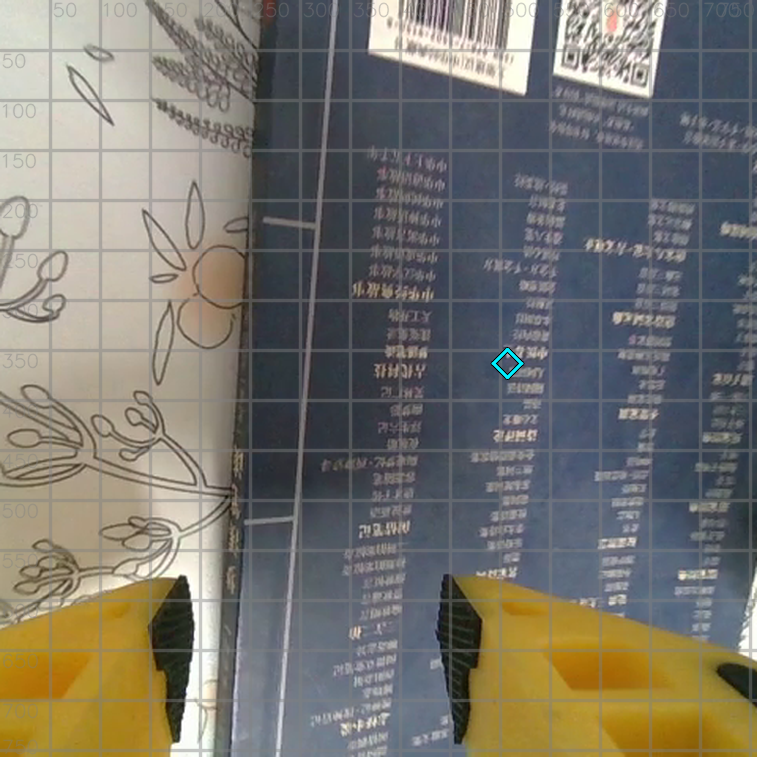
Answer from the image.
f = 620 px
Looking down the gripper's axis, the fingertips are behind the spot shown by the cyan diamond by 1.5 inches.
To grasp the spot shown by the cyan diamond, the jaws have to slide right.
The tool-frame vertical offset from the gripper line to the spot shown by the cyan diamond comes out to 0.9 inches up.
